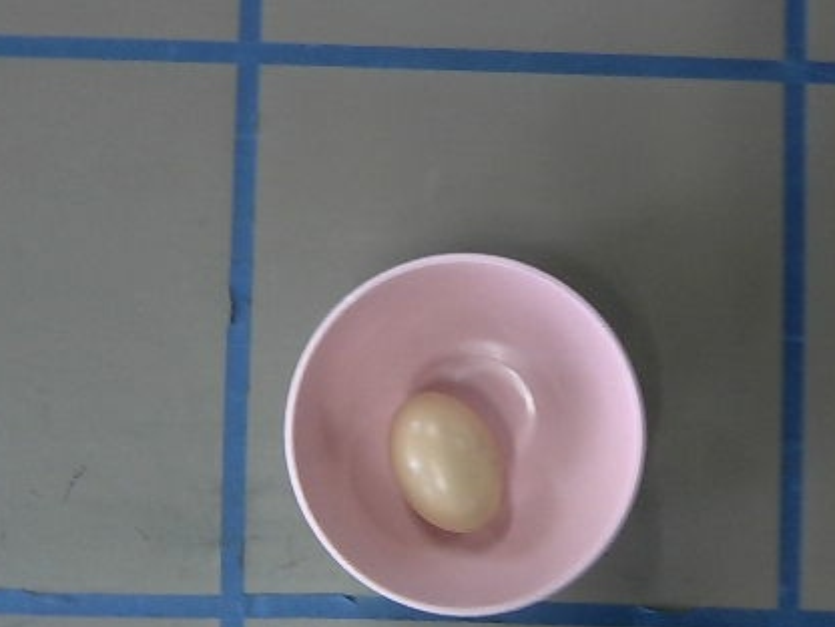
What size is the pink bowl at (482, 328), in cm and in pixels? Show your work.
Actual span ≈ 13.6 cm
Edge pixels: (464, 254), (464, 613)
Apparent span = 613 − 254 = 359 px
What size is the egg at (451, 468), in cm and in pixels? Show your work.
Actual span ≈ 5.7 cm
Edge pixels: (397, 414), (497, 513)
Apparent span = √((497 − 397)² + (513 − 414)²) = 141 px
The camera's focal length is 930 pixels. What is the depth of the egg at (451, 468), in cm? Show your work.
Depth = focal length × actual span / apparent span = 930 × 5.7 / 141 = 37.6 cm
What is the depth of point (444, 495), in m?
0.371
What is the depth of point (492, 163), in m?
0.409
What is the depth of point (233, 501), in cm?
40.5
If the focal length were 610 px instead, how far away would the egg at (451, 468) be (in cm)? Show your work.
Depth = focal length × actual span / apparent span = 610 × 5.7 / 141 = 24.7 cm
